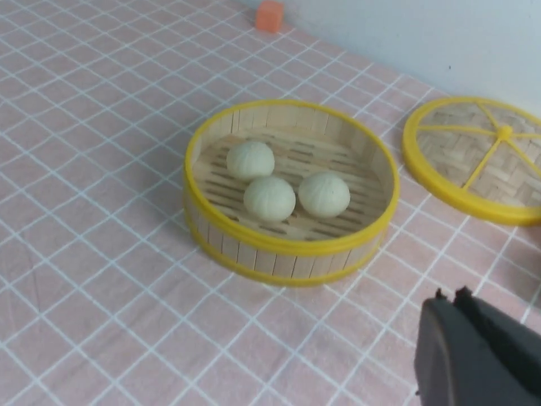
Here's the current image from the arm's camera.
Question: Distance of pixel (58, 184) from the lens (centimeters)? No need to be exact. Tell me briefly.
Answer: Looks like 57 cm.

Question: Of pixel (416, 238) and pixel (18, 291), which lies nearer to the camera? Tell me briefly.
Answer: Pixel (18, 291), I think.

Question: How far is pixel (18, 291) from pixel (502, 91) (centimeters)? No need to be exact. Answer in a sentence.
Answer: I'd say 67 cm.

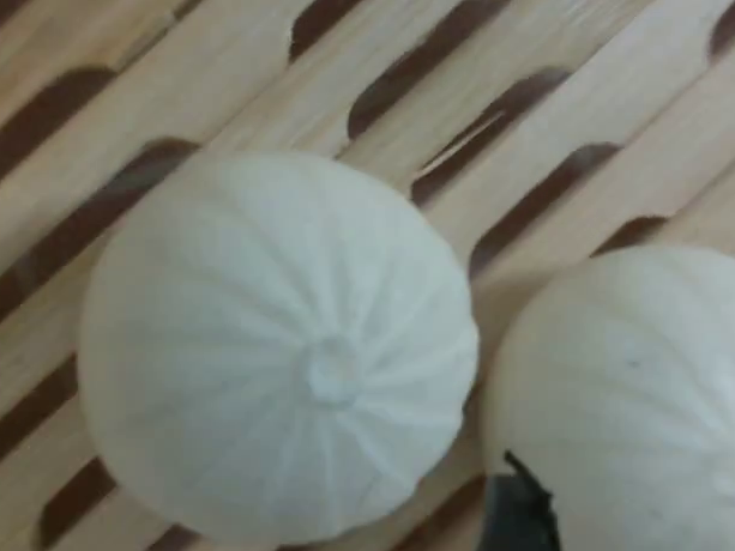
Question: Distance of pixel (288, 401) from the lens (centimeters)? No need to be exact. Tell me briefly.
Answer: Looks like 12 cm.

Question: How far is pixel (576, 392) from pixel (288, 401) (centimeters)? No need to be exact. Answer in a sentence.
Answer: I'd say 4 cm.

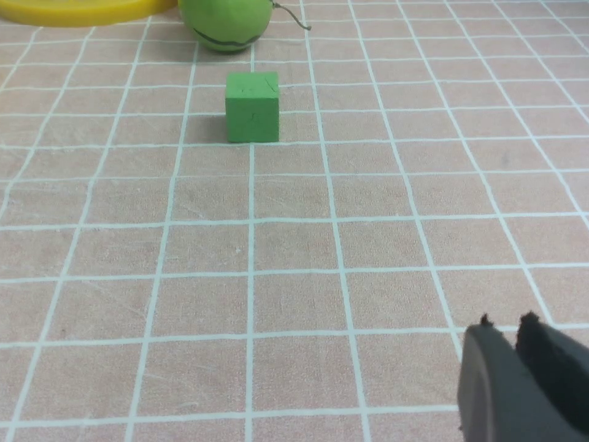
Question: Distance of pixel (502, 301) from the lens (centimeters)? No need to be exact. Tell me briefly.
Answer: Looks like 29 cm.

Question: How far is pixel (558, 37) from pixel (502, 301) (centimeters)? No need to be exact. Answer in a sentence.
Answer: I'd say 34 cm.

